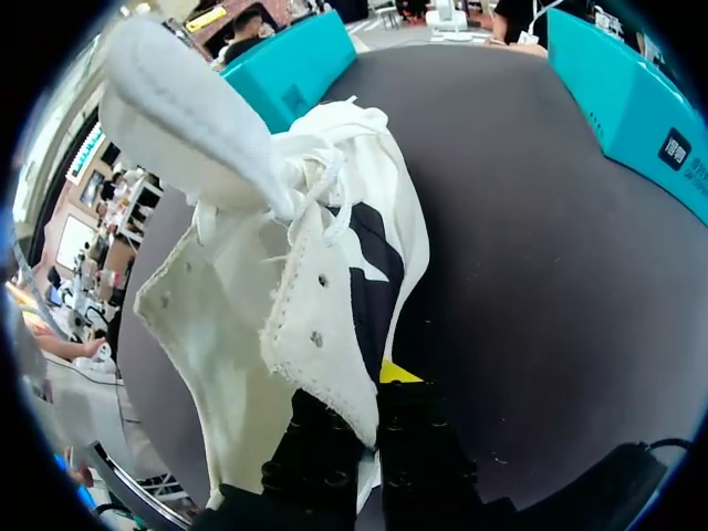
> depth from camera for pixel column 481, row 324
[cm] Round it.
Depth: 14 cm.
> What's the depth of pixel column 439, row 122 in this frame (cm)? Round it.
Its depth is about 21 cm.
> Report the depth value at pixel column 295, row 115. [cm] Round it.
The camera is 27 cm from pixel column 295, row 115.
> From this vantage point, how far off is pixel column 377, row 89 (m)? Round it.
0.27 m, roughly.
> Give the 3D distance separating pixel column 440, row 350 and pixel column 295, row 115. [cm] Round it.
I'd say 34 cm.
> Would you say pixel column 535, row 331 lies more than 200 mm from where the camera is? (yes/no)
no
